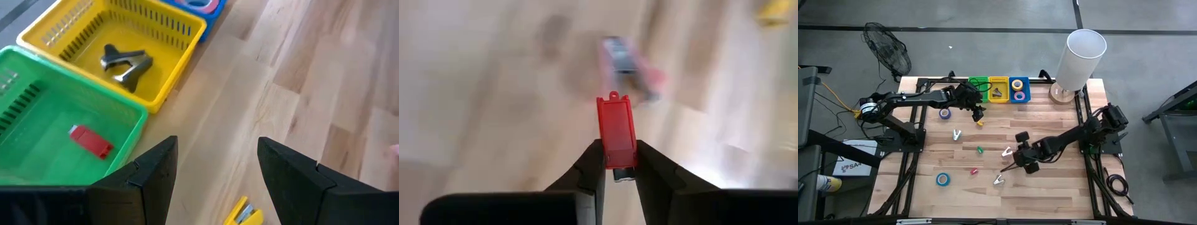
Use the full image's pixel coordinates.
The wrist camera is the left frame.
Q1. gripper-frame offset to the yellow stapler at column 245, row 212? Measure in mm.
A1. right: 32, then down: 99, then forward: 53

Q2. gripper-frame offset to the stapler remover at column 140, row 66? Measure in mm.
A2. left: 81, then up: 27, then forward: 143

